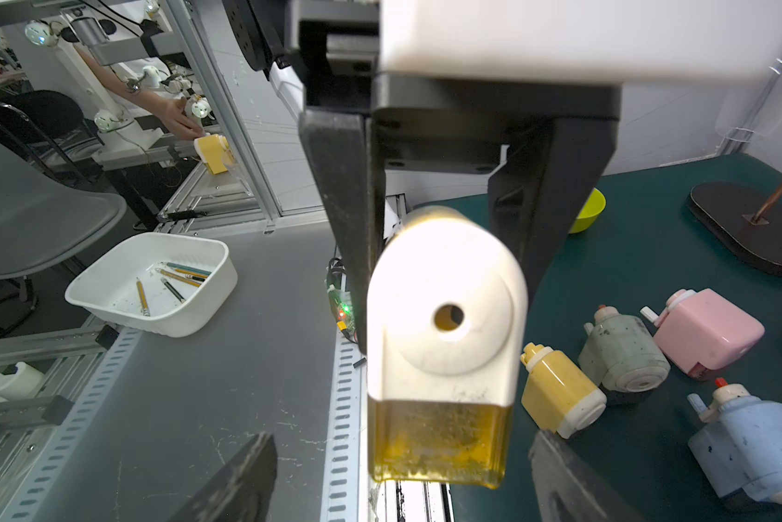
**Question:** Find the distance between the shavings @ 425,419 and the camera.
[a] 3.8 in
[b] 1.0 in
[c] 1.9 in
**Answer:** [a] 3.8 in

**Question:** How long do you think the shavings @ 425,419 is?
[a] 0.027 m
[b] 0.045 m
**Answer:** [b] 0.045 m

